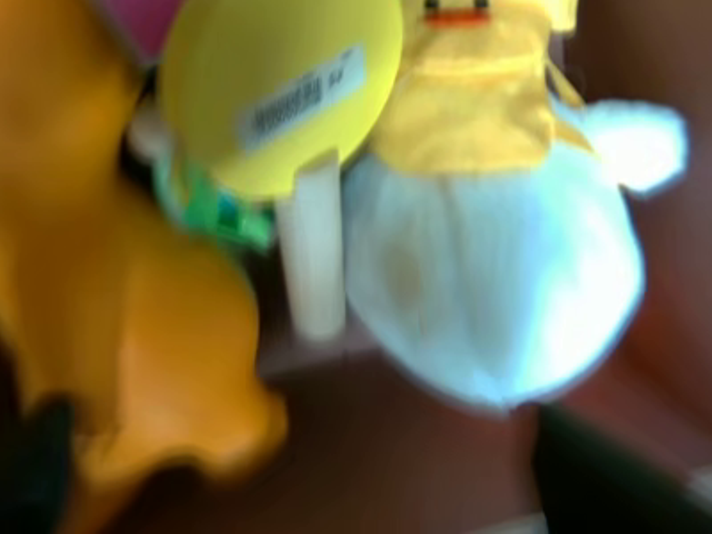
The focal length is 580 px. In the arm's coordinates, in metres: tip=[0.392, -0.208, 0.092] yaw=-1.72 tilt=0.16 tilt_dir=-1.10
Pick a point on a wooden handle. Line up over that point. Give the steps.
Wooden handle: at (308, 212)
Spot straight below the gripper: (270, 260)
Gap right in the image ≈ 0.005 m
Gap up in the image ≈ 0.024 m
Image right, in the arm's axes = (cos(yaw), sin(yaw)) = (cos(-1.72), sin(-1.72)) = (-0.149, -0.989)
Image up, in the arm's axes = (-sin(yaw), cos(yaw)) = (0.989, -0.149)
Move = gap right × image right + gap up × image up = 0.005 × (-0.149, -0.989) + 0.024 × (0.989, -0.149) = (0.023, -0.009) m
New position = tip + move = (0.392, -0.208) + (0.023, -0.009) = (0.415, -0.217) m
Length of the move = √(0.023² + (-0.009)²) = 0.025 m
Already lined up (within 0.02 m)? 0.025 ≥ 0.02, so no
